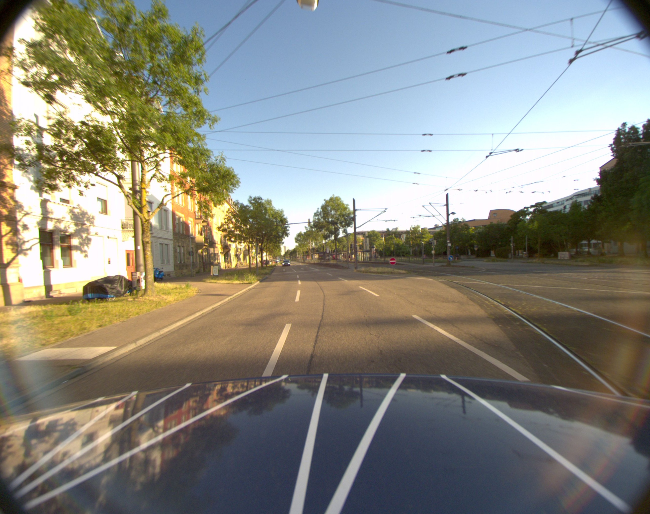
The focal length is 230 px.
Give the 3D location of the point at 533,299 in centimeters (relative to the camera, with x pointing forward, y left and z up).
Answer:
(720, -654, -125)

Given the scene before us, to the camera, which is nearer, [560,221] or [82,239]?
[82,239]

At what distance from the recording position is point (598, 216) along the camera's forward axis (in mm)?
27505

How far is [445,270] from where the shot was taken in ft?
61.2

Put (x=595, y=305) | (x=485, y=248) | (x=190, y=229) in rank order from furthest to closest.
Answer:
(x=485, y=248)
(x=190, y=229)
(x=595, y=305)

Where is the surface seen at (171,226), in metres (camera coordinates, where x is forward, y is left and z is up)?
(24.80, 16.83, 3.61)

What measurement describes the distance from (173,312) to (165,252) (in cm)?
1994

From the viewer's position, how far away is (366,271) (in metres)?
21.3

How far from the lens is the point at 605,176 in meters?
29.4

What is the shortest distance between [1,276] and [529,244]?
5912 centimetres

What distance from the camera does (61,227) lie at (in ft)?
40.5

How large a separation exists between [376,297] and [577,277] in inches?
443

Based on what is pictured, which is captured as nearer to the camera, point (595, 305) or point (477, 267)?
point (595, 305)

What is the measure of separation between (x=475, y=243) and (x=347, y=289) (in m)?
51.3

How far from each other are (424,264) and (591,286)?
64.1ft

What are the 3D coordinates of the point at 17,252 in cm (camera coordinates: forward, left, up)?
(1006, 1362, 33)

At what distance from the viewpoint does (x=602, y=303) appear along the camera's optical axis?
6310 mm

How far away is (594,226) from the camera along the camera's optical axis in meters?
31.5

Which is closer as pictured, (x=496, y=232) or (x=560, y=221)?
(x=560, y=221)

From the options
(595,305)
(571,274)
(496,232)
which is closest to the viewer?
(595,305)

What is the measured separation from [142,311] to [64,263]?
9.76m

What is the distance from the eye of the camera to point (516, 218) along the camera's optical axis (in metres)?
40.2

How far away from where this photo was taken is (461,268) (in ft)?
66.9
